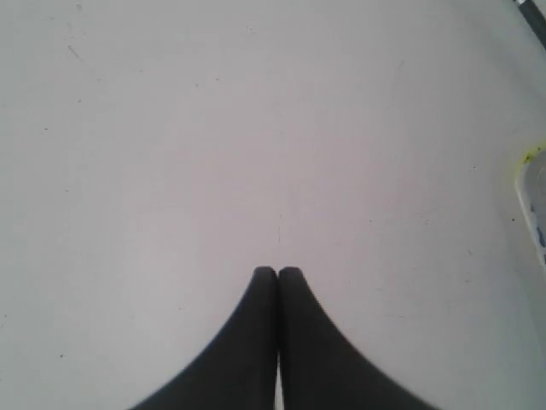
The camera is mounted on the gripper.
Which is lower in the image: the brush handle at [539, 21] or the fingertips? In the image, the fingertips appear lower than the brush handle at [539, 21].
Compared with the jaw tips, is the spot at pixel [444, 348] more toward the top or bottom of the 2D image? The spot at pixel [444, 348] is nearer the bottom of the 2D image than the jaw tips.
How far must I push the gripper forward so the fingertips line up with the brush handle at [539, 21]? 21.3 centimetres from the fingertips.
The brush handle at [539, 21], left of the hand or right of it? The answer is right.
